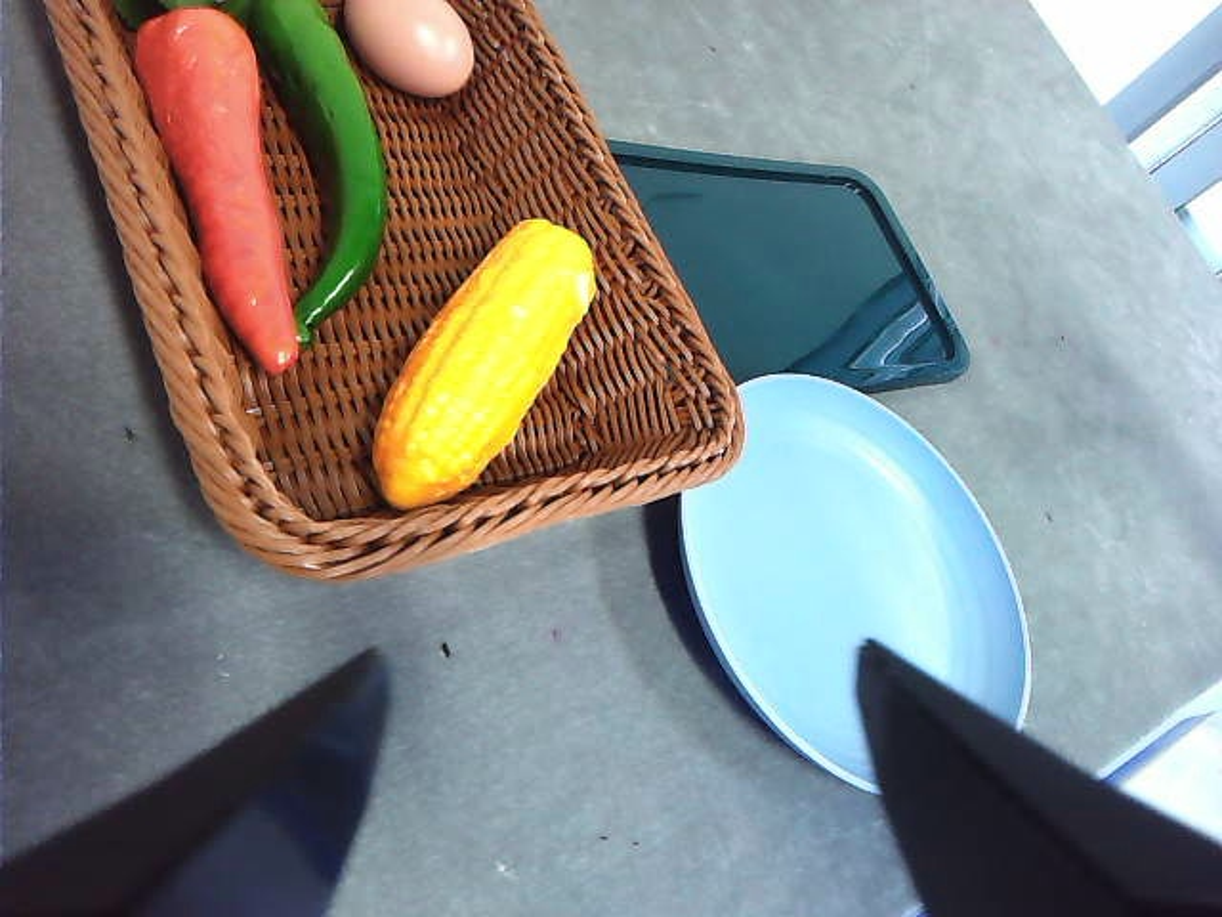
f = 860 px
Which way across the photo must the yellow corn be dragged so that it reaches the plate at pixel (841, 554)? Answer right or left. right
Looking at this image, is the green pepper placed to the right or the left of the plate at pixel (841, 554)? left
With the plate at pixel (841, 554) as the fixed target, is the brown wicker basket at pixel (667, 402) moved down or up in the image? down
